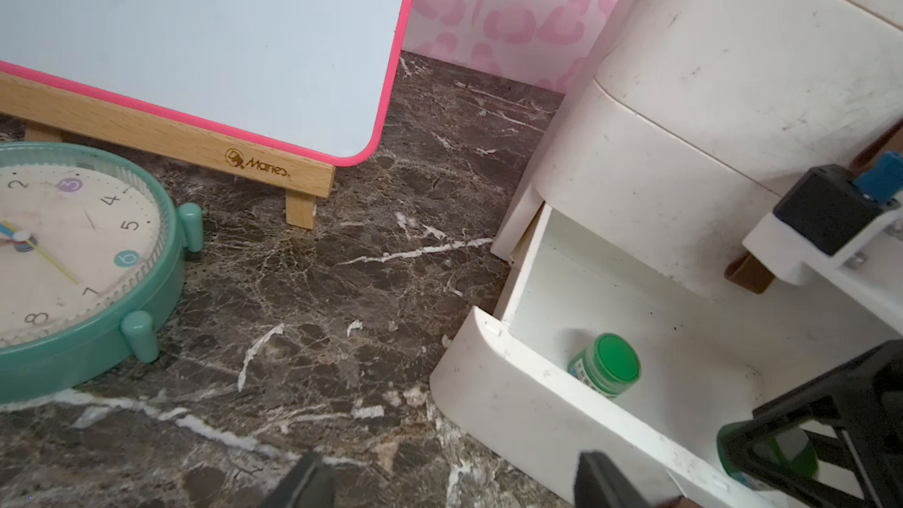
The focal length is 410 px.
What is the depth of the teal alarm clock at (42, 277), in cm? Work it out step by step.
Physical size ≈ 12.6 cm
Edges: (42, 143), (42, 395)
Size in the image = 395 - 143 = 252 px
Distance from the camera = focal length · physical size / size in the image = 410 · 12.6 / 252 = 20.5 cm
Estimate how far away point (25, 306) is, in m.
0.178
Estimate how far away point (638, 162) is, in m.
0.238
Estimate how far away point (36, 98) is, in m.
0.218
